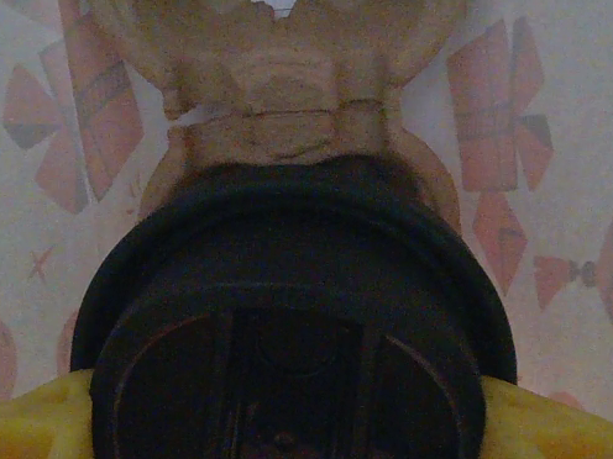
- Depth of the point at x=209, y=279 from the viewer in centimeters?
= 6.8
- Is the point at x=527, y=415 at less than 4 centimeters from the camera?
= No.
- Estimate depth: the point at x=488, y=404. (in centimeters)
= 7.7
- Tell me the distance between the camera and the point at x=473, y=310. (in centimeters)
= 8.6
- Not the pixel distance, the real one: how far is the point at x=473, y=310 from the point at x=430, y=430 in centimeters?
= 2.3
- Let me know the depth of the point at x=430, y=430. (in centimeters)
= 7.4
